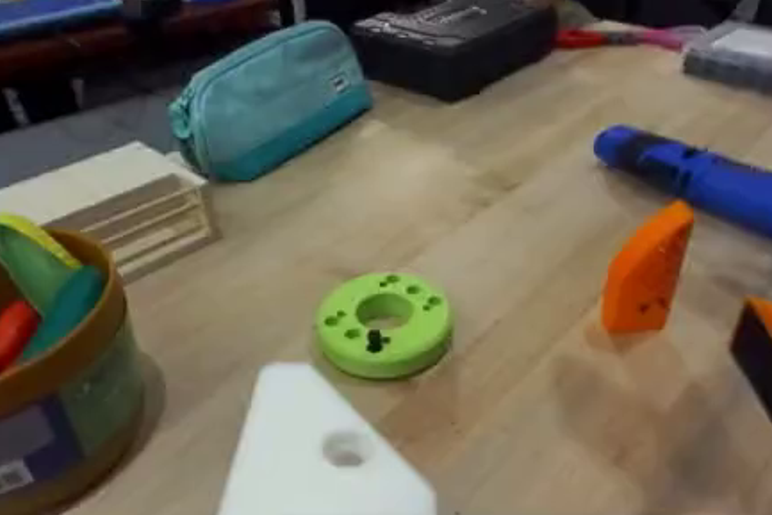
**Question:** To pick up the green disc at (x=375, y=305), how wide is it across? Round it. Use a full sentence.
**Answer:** The green disc at (x=375, y=305) measures 0.09 m across.

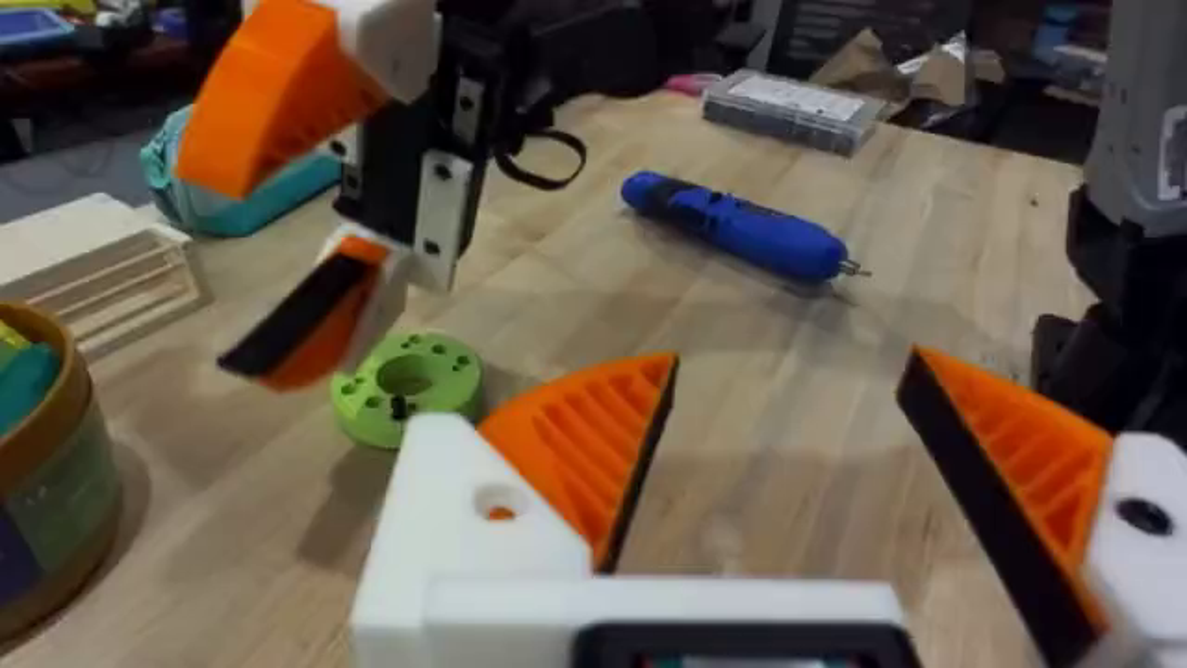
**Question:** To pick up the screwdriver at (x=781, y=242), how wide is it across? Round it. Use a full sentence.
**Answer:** The screwdriver at (x=781, y=242) measures 0.04 m across.

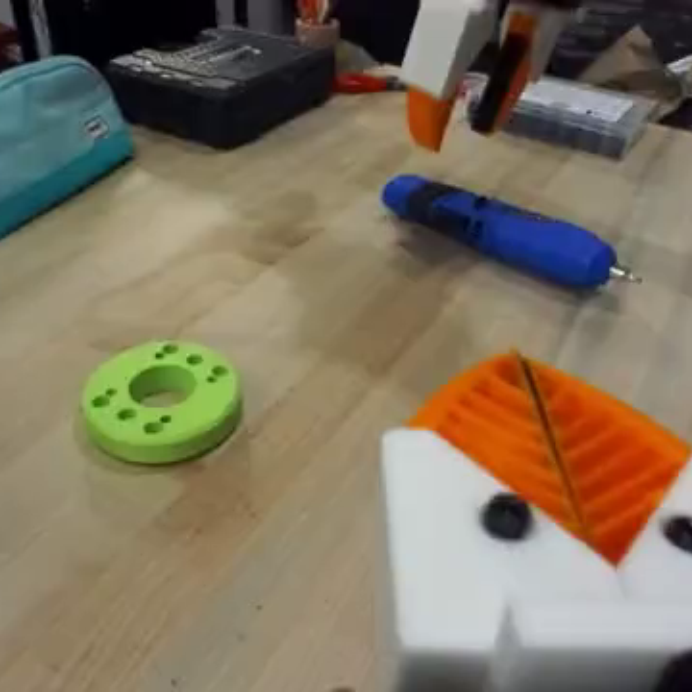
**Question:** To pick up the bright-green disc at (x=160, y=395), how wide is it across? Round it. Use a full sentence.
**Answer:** The bright-green disc at (x=160, y=395) measures 0.09 m across.

